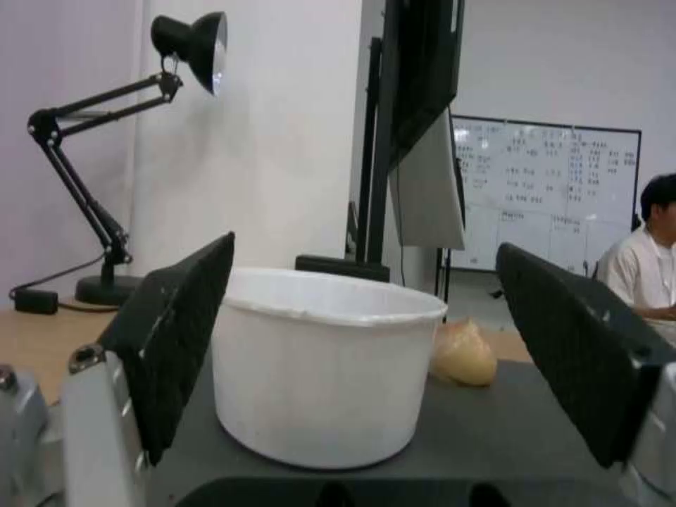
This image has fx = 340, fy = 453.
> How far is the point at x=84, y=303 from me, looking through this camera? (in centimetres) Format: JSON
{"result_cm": 61.3}
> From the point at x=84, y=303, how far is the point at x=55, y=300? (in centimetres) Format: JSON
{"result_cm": 8.5}
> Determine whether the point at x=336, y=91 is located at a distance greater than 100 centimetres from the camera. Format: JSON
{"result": false}
